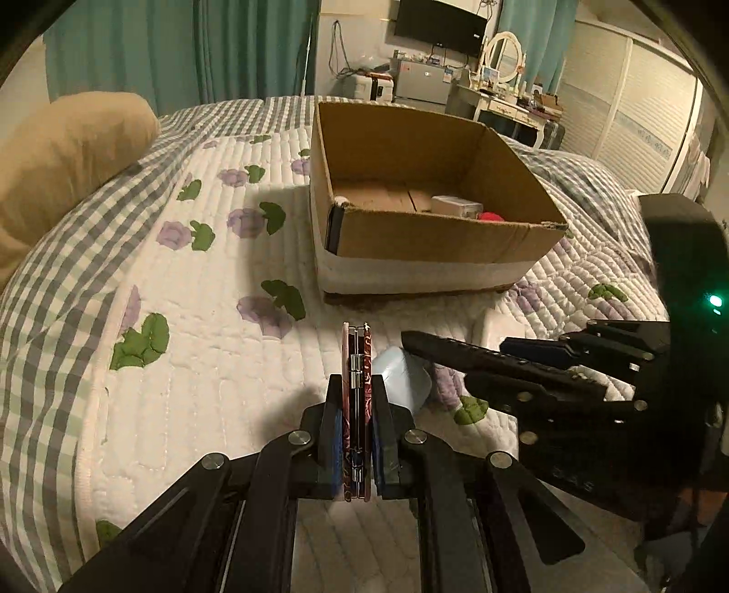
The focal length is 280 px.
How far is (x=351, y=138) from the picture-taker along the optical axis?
276mm

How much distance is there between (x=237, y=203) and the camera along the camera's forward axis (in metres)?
0.273

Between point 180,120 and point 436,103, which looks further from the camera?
point 436,103

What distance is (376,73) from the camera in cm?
134.3

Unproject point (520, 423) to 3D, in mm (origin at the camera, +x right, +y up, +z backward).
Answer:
(68, -45, -93)

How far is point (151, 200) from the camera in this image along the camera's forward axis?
196 millimetres

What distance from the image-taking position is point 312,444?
0.257 feet

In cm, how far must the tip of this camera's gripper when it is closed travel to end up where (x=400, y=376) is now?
5.0

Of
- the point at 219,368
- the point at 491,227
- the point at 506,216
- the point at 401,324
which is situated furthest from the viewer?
the point at 506,216

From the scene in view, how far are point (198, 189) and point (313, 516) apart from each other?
12.84 inches

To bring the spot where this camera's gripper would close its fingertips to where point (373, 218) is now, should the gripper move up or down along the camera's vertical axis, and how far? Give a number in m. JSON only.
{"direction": "up", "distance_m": 0.089}

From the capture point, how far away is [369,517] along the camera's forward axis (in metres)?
0.119

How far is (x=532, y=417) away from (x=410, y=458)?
0.059 metres

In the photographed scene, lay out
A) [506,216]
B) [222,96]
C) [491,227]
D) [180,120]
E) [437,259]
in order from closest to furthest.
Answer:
[491,227] → [437,259] → [506,216] → [180,120] → [222,96]

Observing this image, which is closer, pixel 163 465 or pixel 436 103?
pixel 163 465

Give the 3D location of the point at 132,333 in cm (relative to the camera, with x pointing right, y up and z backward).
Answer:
(-11.8, -1.2, -11.5)

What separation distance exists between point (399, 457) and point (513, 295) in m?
0.267

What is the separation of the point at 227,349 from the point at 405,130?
0.969ft

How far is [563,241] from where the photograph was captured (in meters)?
0.276

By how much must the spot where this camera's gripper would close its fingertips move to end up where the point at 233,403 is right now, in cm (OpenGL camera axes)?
(-6.4, -1.5, -0.5)

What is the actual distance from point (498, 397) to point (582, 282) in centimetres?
24.0

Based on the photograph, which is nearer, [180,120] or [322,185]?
[322,185]

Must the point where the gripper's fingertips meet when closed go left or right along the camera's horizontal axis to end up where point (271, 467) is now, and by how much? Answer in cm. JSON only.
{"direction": "left", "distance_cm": 2.1}

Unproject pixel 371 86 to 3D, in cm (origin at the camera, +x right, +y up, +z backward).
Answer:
(11.7, 145.2, -137.1)

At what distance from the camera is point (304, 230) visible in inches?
10.88

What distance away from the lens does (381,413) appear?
0.094 m

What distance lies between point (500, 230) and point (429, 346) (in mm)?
101
